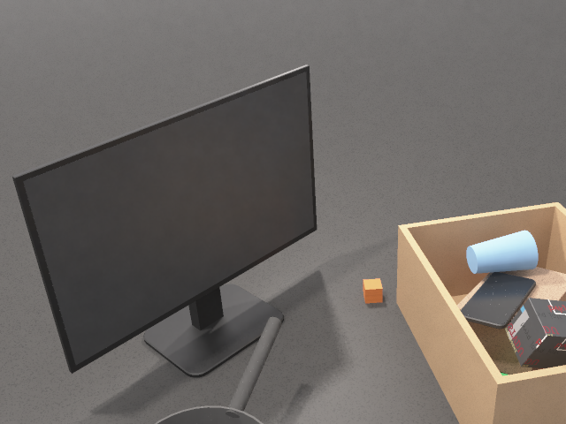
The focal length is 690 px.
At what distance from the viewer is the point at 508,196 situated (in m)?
1.609

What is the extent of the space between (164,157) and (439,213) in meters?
0.754

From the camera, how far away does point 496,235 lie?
123.8 cm

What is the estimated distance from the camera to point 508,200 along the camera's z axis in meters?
1.595

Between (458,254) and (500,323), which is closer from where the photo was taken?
(500,323)

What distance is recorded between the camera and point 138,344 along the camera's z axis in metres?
1.235

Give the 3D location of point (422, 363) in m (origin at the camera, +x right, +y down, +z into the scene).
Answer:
(0.233, 0.253, 1.145)

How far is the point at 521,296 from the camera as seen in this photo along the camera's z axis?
41.94 inches

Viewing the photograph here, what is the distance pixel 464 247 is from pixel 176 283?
1.701 feet

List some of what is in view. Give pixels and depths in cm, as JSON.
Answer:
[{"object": "cube", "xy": [372, 291], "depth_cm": 128.0}, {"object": "cup", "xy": [503, 253], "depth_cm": 111.6}, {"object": "monitor", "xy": [175, 225], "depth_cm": 110.4}, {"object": "phone", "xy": [498, 299], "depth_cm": 106.3}]

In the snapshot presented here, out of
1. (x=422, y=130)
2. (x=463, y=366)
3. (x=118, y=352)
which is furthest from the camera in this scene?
(x=422, y=130)

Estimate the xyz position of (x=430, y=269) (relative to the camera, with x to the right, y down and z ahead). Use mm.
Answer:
(233, 92, 1084)

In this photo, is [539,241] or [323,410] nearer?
[323,410]

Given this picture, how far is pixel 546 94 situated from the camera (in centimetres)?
214.3

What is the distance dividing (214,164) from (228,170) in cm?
3.4

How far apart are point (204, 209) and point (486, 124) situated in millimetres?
1134

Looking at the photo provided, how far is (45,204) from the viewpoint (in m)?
0.927

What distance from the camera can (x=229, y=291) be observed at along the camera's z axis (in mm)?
1340
